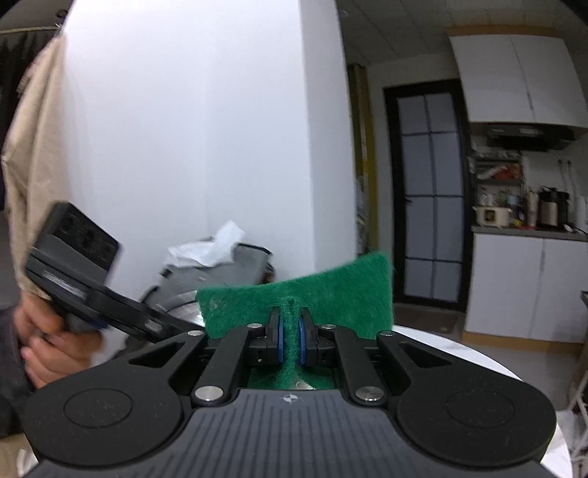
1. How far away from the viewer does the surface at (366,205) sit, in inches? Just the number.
84.1
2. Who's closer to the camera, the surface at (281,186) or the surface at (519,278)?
surface at (281,186)
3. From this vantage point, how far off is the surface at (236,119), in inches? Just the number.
30.1
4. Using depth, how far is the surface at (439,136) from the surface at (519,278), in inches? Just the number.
49.8
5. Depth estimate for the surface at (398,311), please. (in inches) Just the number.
82.5
